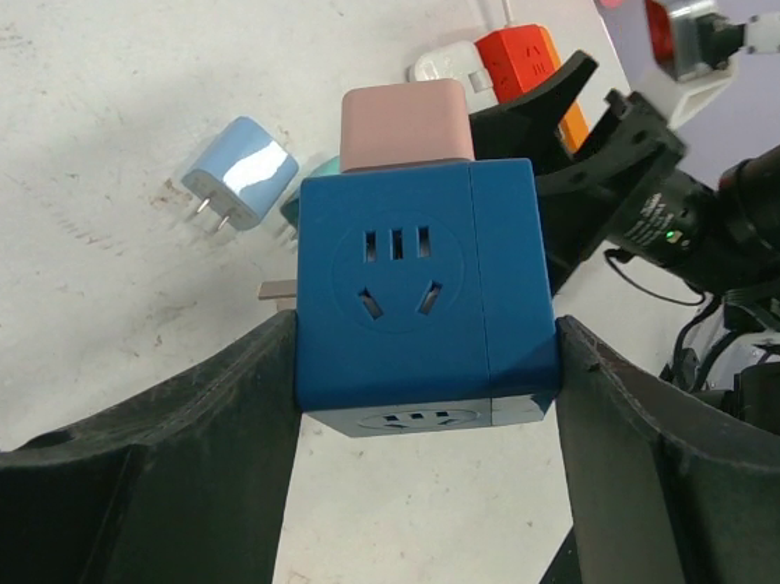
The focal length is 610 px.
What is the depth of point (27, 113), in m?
0.265
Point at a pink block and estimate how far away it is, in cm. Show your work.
Location: (407, 123)
Edge pixels: (342, 130), (467, 118)
Size in pixels = sqrt((467 - 342)^2 + (130 - 118)^2) = 126 px
Physical size: about 3.8 cm
Depth = focal length * physical size / size in pixels = 610 * 3.8 / 126 = 18.4 cm
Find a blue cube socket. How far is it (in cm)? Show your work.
Location: (427, 336)
Edge pixels: (297, 308), (548, 288)
Size in pixels = sqrt((548 - 297)^2 + (308 - 288)^2) = 252 px
Physical size: about 5.7 cm
Depth = focal length * physical size / size in pixels = 610 * 5.7 / 252 = 13.8 cm
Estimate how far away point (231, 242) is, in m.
0.322
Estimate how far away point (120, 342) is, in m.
0.273
